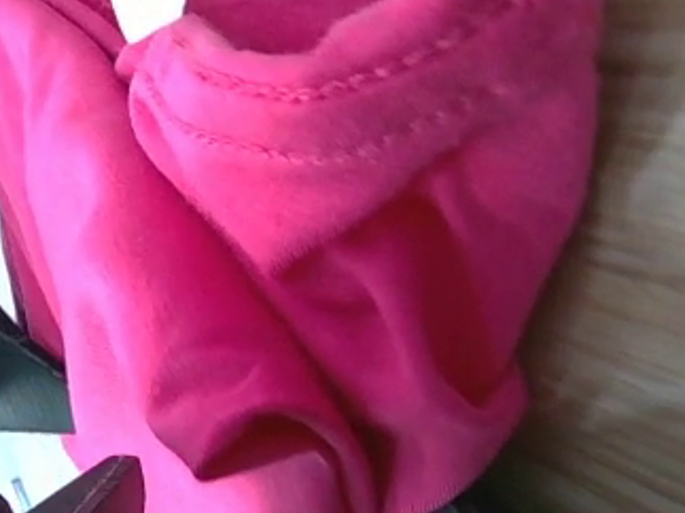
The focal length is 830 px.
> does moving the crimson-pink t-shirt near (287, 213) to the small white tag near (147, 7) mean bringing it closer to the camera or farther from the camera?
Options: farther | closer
farther
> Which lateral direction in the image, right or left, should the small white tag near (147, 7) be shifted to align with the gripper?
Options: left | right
right
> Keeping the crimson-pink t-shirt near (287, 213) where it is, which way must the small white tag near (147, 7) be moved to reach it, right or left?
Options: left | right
right
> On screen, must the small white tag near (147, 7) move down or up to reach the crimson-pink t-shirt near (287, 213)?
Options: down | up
down
